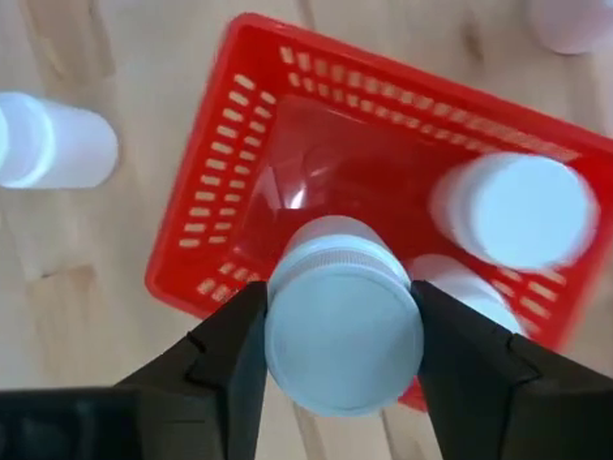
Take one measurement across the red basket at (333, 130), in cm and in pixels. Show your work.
Physical size ≈ 14.9 cm
Opposite edges: (186, 150), (584, 288)
Size in the image = sqrt((584 - 186)^2 + (288 - 150)^2) = 421 px
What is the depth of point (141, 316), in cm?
23.0
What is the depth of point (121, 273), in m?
0.229
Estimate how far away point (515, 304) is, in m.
0.170
